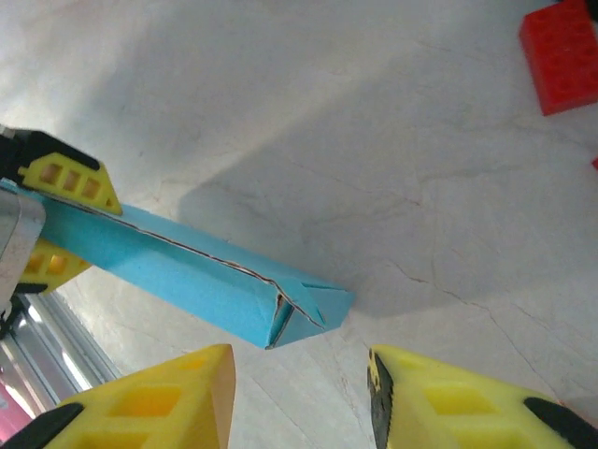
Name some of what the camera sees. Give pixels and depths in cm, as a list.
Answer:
- box [187, 267]: 16.3 cm

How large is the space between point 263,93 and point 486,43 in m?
0.17

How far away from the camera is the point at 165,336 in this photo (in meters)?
0.33

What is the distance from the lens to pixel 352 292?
270mm

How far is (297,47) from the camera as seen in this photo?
31.4cm

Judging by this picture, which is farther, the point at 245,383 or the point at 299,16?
the point at 299,16

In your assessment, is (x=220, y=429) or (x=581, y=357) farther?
(x=581, y=357)

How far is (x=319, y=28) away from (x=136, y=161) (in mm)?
214

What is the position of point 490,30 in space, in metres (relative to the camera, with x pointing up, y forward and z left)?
(0.139, 0.258, -0.139)

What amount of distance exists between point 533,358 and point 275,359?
17.6 cm

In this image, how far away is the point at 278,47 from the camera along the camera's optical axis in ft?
1.05

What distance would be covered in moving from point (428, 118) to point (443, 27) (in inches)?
2.76

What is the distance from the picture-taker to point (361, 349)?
0.27 metres

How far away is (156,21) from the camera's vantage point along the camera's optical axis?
38.0 centimetres

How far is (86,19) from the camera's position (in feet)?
1.39

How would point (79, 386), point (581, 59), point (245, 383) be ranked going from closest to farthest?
point (581, 59) < point (245, 383) < point (79, 386)

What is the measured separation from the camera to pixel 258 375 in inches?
11.50

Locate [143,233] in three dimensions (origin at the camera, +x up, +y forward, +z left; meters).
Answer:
(-0.004, 0.175, 0.072)
